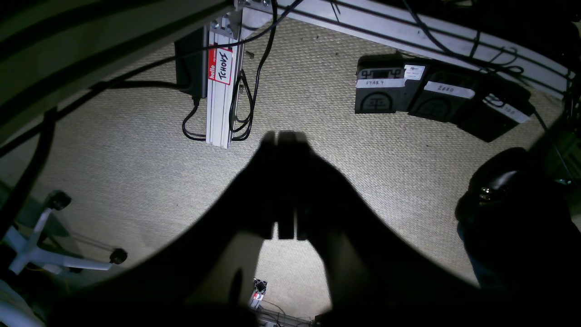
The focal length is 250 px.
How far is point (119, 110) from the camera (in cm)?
72.8
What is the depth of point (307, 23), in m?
0.506
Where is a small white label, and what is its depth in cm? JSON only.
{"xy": [440, 87], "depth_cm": 50.6}
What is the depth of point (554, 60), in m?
0.421
